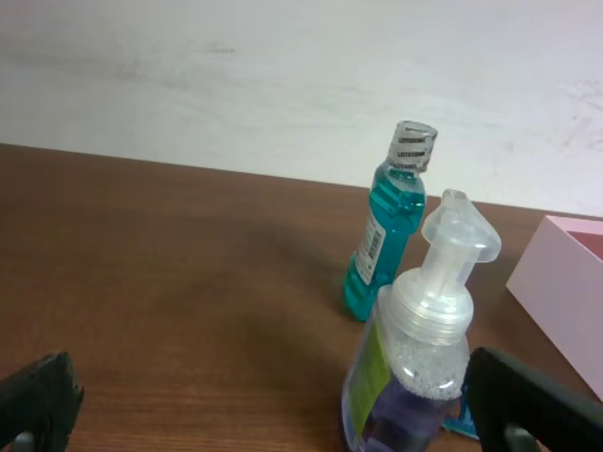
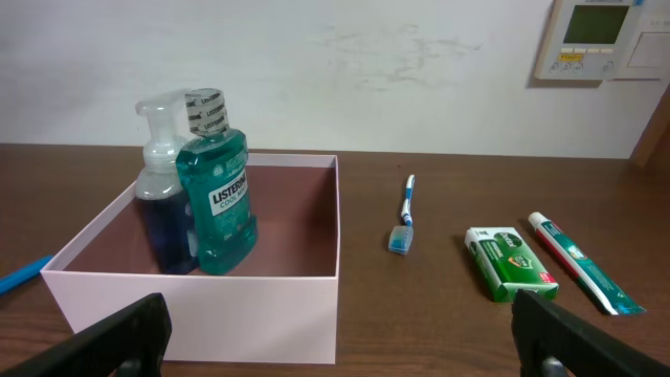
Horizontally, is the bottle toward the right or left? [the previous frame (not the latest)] right
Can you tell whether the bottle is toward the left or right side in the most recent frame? left
